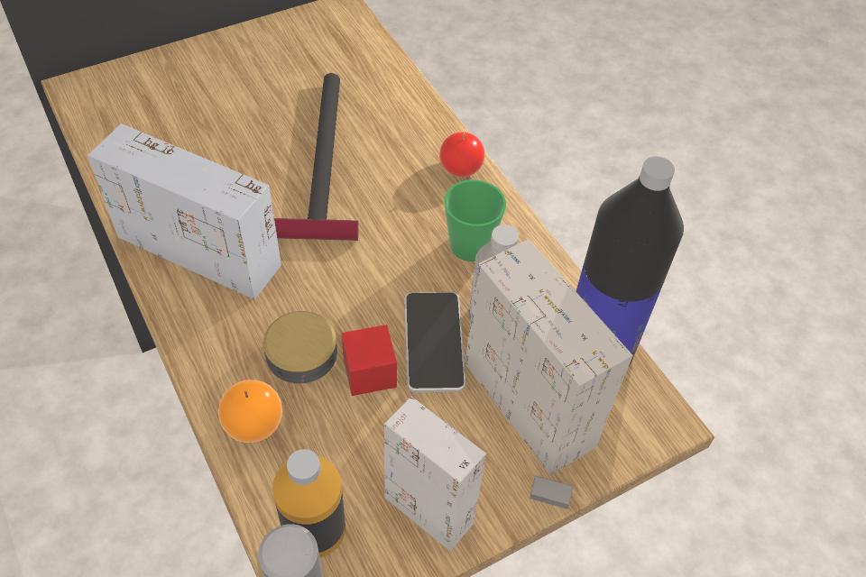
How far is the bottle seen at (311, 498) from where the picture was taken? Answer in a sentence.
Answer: In camera coordinates, the bottle seen at (311, 498) has a depth of 84.3 cm.
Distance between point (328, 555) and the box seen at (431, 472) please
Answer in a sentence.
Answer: Going straight from point (328, 555) to the box seen at (431, 472) covers 17.9 cm.
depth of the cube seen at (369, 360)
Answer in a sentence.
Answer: The estimated depth of the cube seen at (369, 360) from the camera is 101.9 cm.
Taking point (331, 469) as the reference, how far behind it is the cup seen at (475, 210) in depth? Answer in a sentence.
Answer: Behind point (331, 469), at a greater camera distance, sits the cup seen at (475, 210), by 31.3 cm.
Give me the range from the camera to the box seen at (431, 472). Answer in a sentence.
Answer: By my estimate, the box seen at (431, 472) is 84.1 cm from the camera.
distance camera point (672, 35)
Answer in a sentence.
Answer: Point (672, 35) lies at roughly 267.8 cm from the camera.
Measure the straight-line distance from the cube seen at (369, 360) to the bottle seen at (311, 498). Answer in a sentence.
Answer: The real-world distance between the cube seen at (369, 360) and the bottle seen at (311, 498) is approximately 21.4 cm.
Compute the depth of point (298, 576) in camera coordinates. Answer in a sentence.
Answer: The z-distance from the camera to point (298, 576) is 79.1 cm.
